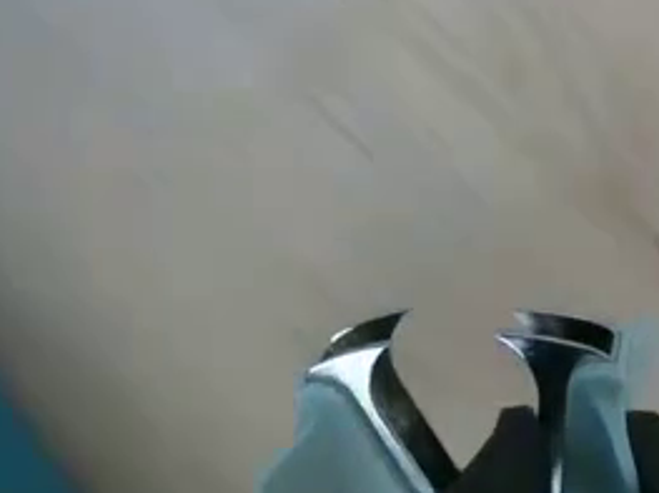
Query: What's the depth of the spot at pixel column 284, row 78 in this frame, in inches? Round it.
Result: about 7 inches
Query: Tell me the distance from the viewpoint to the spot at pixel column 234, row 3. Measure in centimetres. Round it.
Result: about 17 centimetres
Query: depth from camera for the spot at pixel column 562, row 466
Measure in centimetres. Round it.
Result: about 9 centimetres
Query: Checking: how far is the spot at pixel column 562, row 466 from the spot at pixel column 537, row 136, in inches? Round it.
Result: about 3 inches
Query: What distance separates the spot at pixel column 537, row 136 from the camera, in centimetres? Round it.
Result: about 15 centimetres
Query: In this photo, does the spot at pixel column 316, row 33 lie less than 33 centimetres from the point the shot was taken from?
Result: yep
